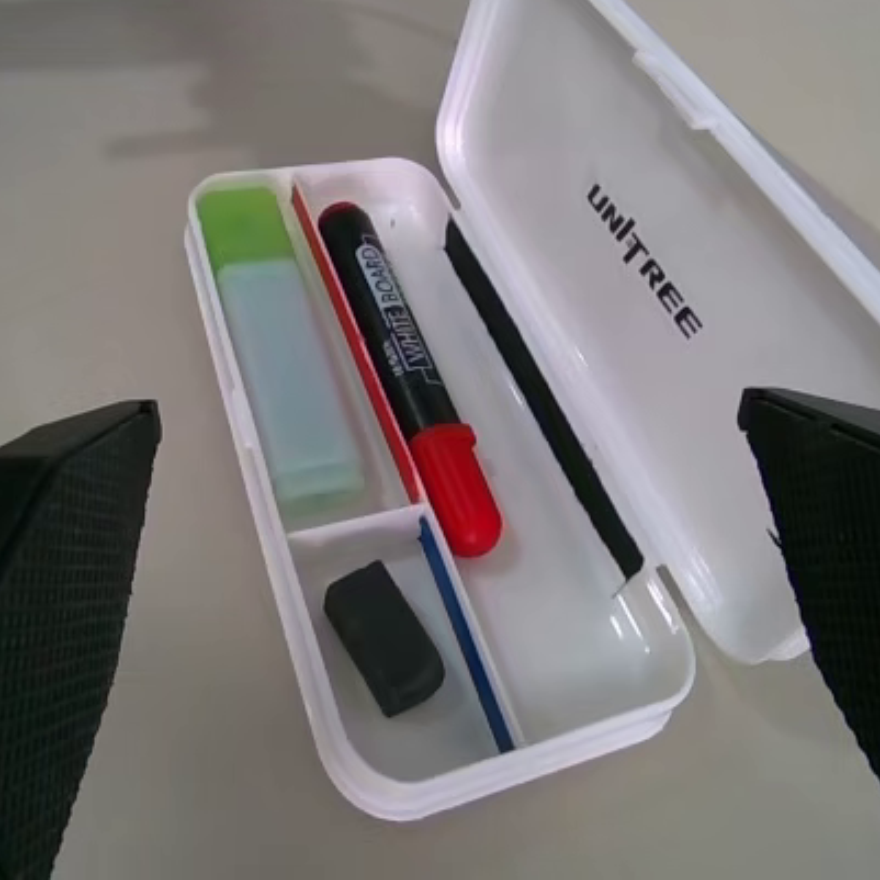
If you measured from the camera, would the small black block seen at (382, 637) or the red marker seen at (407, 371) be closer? small black block
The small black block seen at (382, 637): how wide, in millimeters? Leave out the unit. 18
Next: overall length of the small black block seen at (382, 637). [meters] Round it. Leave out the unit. 0.03
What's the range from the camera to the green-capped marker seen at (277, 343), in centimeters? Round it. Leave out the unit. 27
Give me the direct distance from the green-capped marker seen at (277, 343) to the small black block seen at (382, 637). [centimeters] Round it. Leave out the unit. 10
